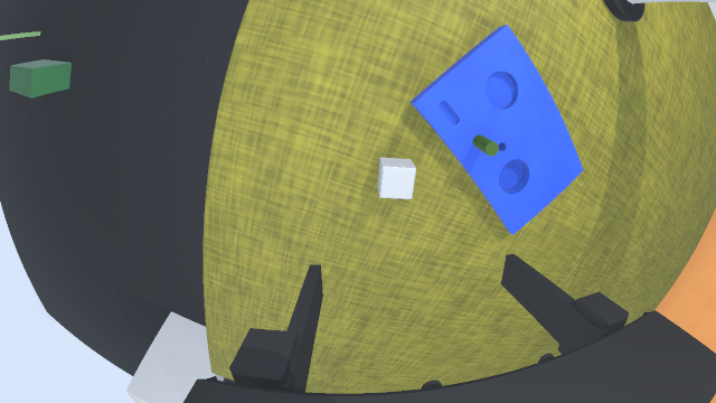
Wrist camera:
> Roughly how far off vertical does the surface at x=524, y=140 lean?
90 degrees
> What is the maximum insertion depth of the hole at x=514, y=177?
14 mm
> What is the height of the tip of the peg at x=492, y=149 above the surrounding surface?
27 mm
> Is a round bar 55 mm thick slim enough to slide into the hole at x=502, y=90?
No
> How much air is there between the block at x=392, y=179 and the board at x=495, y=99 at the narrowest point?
34 mm
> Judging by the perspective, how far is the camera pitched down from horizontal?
64 degrees
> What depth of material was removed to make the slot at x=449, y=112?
4 mm
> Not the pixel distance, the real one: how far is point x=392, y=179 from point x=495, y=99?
122 mm
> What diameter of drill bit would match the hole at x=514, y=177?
37 mm
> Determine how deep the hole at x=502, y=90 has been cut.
8 mm
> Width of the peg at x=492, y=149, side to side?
12 mm
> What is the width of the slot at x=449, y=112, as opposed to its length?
9 mm
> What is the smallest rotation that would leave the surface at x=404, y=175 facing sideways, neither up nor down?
89 degrees
